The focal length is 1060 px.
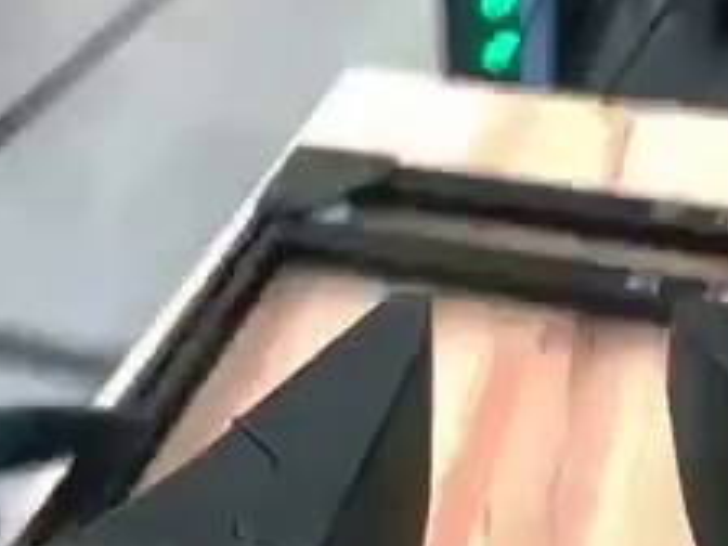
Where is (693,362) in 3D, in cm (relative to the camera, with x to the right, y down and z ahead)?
(3.1, 0.8, 9.6)

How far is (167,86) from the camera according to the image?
237.2cm

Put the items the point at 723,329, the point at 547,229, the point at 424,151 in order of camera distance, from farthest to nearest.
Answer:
the point at 424,151 > the point at 547,229 > the point at 723,329

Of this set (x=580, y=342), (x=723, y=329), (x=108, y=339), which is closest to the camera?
(x=723, y=329)

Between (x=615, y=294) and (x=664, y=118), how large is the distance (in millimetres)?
158

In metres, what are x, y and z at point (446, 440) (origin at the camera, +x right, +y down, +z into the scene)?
(0.036, 0.069, 0.450)

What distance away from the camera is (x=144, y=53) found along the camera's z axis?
8.190 ft

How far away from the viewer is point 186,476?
69mm

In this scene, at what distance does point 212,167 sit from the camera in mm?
2127

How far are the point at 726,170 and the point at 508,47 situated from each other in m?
1.385

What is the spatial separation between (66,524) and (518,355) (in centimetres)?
19.9

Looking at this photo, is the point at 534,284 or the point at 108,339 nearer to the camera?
the point at 534,284

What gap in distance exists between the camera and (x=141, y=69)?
244.6 centimetres

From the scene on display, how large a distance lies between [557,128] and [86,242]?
152.4cm

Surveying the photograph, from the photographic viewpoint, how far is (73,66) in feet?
8.164

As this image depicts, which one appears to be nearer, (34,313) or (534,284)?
(534,284)

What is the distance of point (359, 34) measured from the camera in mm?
2459

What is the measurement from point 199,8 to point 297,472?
268.8cm

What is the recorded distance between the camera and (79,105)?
2350mm

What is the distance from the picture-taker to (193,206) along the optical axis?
2.041 meters

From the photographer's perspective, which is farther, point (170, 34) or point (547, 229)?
point (170, 34)

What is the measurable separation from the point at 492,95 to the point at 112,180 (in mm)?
1611

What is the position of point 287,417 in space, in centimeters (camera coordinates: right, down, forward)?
(-0.5, 1.0, 7.7)
